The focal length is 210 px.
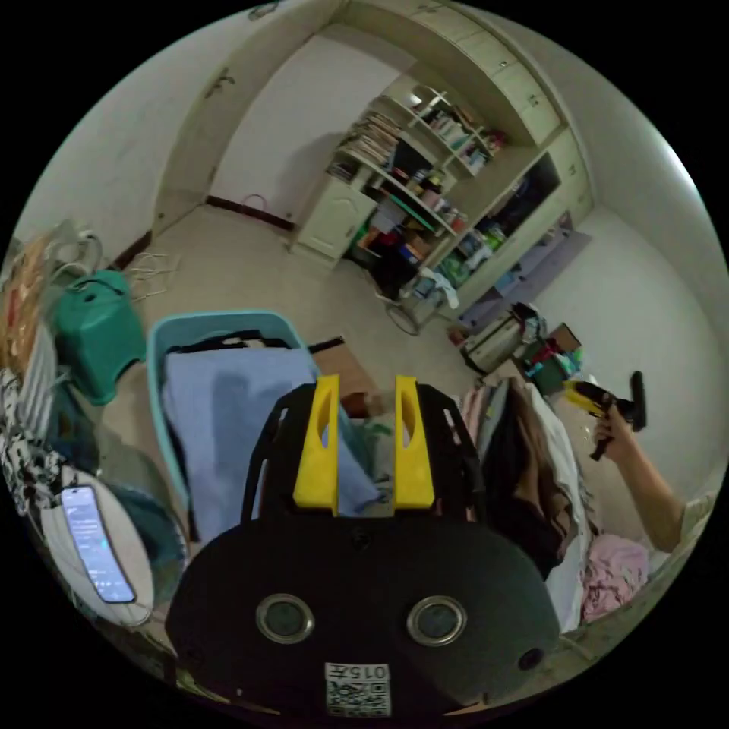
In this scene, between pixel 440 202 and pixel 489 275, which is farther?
pixel 489 275

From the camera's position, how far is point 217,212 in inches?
67.66

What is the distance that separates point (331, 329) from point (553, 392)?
2.968 meters

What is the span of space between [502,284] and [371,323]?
250.8 centimetres

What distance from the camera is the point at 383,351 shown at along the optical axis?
73.68 inches

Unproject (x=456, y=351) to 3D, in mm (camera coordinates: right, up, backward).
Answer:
(1324, 316, -2973)

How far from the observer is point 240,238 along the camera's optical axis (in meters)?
1.677

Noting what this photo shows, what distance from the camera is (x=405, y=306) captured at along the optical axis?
2.713 m

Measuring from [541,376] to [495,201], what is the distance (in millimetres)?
2161

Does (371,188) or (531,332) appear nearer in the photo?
(371,188)

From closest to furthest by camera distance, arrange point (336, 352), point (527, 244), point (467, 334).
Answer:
point (336, 352) < point (527, 244) < point (467, 334)

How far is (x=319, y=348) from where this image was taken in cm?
141.8

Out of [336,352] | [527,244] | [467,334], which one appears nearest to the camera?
[336,352]

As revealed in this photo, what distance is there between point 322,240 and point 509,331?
2.568m

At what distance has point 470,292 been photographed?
279.6cm

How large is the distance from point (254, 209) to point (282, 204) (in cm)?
34.2

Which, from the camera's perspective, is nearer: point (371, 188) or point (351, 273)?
point (371, 188)

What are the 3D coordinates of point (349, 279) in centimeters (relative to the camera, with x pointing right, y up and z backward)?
(-19.0, 109.2, -235.4)

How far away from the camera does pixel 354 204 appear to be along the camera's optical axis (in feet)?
5.391

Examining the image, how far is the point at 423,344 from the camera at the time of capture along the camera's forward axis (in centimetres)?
243.7

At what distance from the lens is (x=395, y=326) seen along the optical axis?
2282mm

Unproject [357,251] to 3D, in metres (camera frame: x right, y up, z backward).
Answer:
(-0.112, 1.555, -2.497)

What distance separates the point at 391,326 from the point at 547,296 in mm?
2577
